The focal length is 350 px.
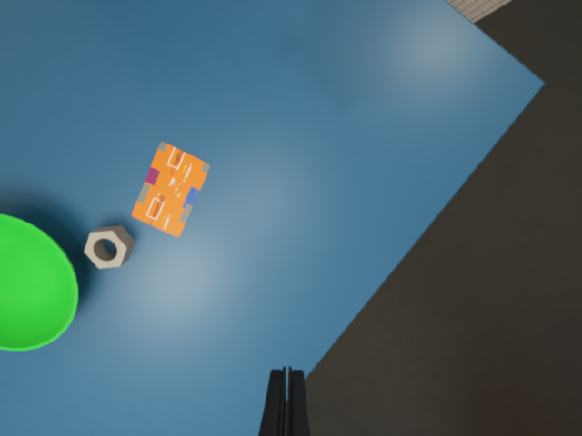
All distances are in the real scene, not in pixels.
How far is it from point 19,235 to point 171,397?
0.248m

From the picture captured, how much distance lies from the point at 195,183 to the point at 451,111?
26.4 centimetres

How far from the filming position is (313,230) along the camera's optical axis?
375 millimetres

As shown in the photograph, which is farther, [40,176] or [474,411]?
[474,411]

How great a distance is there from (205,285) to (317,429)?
113.9 cm

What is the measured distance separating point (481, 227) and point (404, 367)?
0.537m

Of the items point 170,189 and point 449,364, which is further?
point 449,364

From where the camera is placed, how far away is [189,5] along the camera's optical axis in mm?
324

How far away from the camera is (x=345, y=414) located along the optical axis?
1263mm

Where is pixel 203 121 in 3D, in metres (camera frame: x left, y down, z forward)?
(0.086, -0.095, 0.349)

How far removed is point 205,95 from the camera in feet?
1.126

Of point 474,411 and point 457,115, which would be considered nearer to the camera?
point 457,115

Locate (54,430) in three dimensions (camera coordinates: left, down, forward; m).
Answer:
(0.292, 0.262, 0.438)

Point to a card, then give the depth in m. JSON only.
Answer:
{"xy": [170, 189], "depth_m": 0.364}

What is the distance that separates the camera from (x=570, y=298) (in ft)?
3.779

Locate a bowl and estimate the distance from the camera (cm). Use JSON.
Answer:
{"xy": [33, 286], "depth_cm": 38.7}

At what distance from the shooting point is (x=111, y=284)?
391 mm

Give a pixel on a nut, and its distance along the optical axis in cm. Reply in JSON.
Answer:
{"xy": [103, 253], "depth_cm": 37.2}

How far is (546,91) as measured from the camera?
1.000 meters

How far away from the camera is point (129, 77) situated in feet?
1.114
